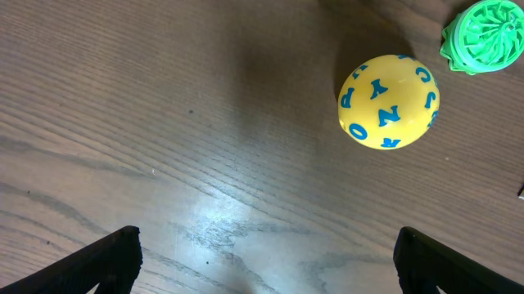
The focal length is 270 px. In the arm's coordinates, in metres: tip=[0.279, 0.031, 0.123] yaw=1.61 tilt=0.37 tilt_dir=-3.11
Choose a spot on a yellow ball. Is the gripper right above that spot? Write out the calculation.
Yellow ball: pixel (390, 95)
Where the gripper would land: (262, 173)
Error right in the image ≈ 0.078 m
Error up in the image ≈ 0.061 m
Image right, in the arm's axes = (cos(yaw), sin(yaw)) = (cos(1.61), sin(1.61)) = (-0.039, 0.999)
Image up, in the arm's axes = (-sin(yaw), cos(yaw)) = (-0.999, -0.039)
Move = error right · image right + error up · image up = 0.078 · (-0.039, 0.999) + 0.061 · (-0.999, -0.039) = (-0.064, 0.076) m
Goal = tip + move = (0.279, 0.031) + (-0.064, 0.076) = (0.215, 0.107) m
Length of the move = √((-0.064)² + 0.076²) = 0.099 m
Lined up (within 0.02 m)? 0.099 ≥ 0.02, so no
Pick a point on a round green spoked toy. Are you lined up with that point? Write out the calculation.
Round green spoked toy: pixel (483, 46)
Where the gripper would land: (262, 173)
Error right in the image ≈ 0.162 m
Error up in the image ≈ 0.102 m
Image right, in the arm's axes = (cos(yaw), sin(yaw)) = (cos(1.61), sin(1.61)) = (-0.039, 0.999)
Image up, in the arm's axes = (-sin(yaw), cos(yaw)) = (-0.999, -0.039)
Move = error right · image right + error up · image up = 0.162 · (-0.039, 0.999) + 0.102 · (-0.999, -0.039) = (-0.108, 0.158) m
Goal = tip + move = (0.279, 0.031) + (-0.108, 0.158) = (0.171, 0.189) m
Length of the move = √((-0.108)² + 0.158²) = 0.191 m
Lined up (within 0.02 m)? 0.191 ≥ 0.02, so no
